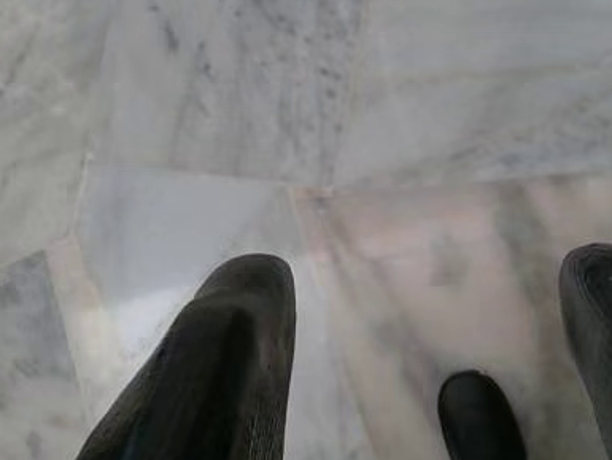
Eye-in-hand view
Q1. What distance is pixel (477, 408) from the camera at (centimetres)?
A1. 61.8 cm.

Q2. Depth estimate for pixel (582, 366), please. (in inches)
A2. 3.5 in.

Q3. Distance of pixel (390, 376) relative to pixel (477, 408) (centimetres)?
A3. 10.2 cm.

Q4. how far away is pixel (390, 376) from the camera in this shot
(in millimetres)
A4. 678 mm.

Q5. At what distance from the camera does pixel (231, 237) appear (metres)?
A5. 0.752 m.

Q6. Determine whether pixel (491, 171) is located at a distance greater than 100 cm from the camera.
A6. Nope.

